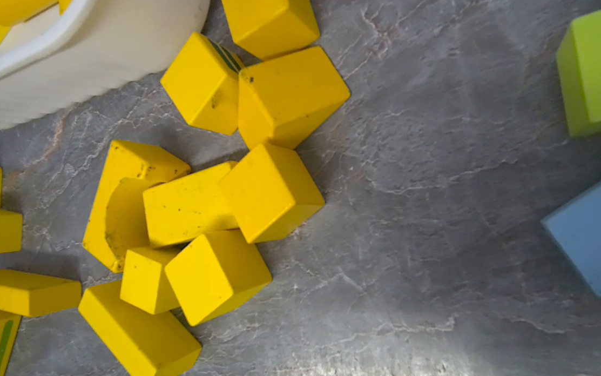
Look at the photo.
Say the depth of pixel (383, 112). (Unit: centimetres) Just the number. 16.1
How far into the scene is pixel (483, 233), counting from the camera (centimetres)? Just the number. 13.8
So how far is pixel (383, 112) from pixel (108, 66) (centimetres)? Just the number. 14.1
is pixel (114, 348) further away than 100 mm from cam Yep
